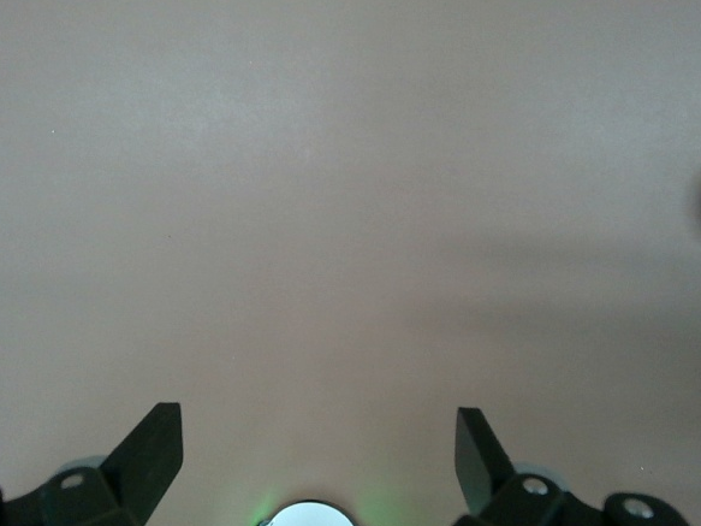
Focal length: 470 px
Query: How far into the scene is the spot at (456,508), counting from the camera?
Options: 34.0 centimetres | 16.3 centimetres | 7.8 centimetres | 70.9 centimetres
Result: 70.9 centimetres
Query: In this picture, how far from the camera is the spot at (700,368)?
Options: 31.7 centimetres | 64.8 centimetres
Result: 64.8 centimetres
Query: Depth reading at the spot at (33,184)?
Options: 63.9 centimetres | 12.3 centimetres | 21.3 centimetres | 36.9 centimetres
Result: 63.9 centimetres
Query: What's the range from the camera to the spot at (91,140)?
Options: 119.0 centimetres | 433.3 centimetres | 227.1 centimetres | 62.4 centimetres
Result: 62.4 centimetres
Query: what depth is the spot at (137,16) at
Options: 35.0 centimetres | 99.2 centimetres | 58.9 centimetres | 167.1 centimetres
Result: 58.9 centimetres
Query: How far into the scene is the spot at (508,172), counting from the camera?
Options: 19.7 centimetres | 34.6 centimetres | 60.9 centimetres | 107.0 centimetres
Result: 60.9 centimetres
